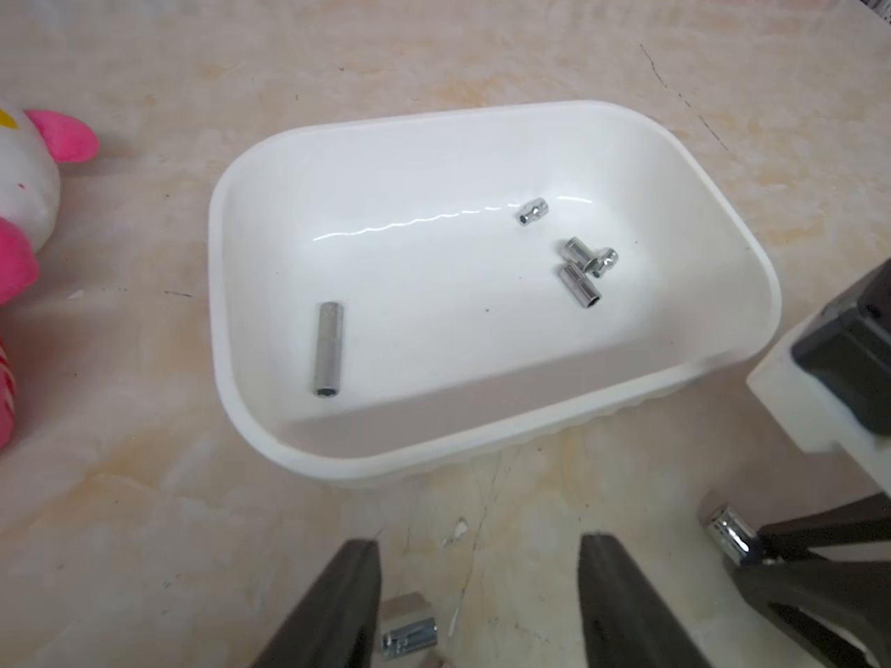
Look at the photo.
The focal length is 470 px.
Is the small socket at pixel 537,206 on the gripper's right or left side?
right
how far forward must the claw go to be level with the small socket at pixel 537,206
Measure in cm. Leave out the unit.
23.3
